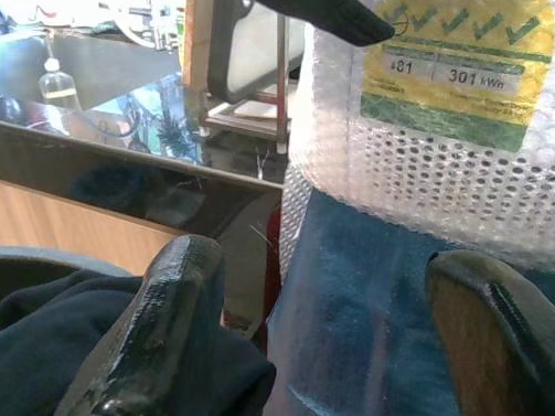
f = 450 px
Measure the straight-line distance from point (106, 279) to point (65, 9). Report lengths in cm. 116.6 cm
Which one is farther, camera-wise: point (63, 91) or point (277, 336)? Point (63, 91)
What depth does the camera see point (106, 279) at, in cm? 16.4 cm
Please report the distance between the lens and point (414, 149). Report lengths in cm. 24.4 cm
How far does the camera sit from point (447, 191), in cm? 24.5 cm
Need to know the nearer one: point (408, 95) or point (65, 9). Point (408, 95)
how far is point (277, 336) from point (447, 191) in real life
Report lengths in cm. 27.9 cm
